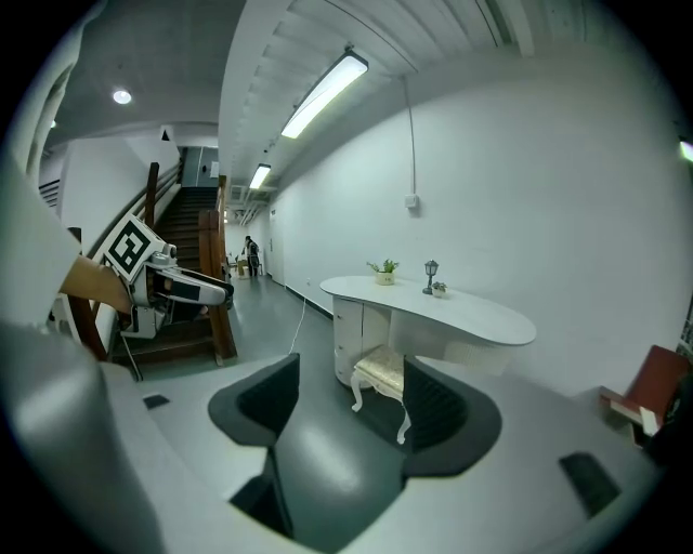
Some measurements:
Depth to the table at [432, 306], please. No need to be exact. 0.7 m
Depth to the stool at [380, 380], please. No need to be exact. 0.7 m
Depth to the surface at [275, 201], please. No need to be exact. 3.7 m
